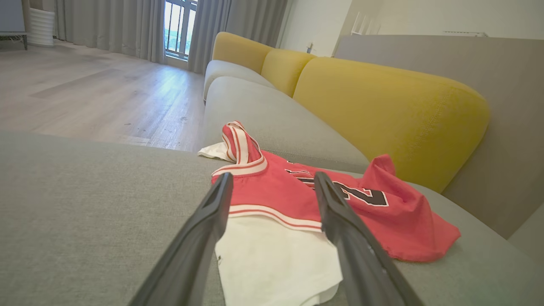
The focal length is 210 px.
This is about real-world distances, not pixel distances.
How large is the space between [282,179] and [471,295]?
0.273m

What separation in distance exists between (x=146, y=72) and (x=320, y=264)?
2775 mm

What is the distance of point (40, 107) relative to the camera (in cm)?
100.9

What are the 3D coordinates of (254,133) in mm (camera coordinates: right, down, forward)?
(-49, -83, 591)

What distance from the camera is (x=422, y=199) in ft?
0.961

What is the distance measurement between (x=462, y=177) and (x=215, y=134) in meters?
0.909

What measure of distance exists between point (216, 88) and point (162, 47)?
258.2 centimetres

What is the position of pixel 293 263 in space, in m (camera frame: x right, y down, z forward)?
(0.020, 0.096, 0.195)

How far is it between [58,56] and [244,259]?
285.3 cm

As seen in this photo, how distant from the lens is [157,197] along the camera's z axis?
0.751 ft

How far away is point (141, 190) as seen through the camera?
9.15 inches

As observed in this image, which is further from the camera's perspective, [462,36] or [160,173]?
[462,36]

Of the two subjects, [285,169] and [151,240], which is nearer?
[151,240]

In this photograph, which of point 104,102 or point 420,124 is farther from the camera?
point 104,102

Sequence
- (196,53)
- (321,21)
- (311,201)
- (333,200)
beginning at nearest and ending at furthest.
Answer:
(333,200)
(311,201)
(321,21)
(196,53)

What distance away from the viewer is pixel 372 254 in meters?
0.065

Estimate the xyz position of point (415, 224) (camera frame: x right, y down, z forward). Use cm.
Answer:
(20.4, 8.9, 28.8)

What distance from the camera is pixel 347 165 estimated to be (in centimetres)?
66.7

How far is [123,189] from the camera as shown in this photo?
22.6 cm

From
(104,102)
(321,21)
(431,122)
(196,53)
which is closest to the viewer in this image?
(431,122)

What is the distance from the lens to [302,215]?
251 mm

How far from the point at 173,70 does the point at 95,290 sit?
3259 mm

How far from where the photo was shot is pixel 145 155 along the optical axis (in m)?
0.307
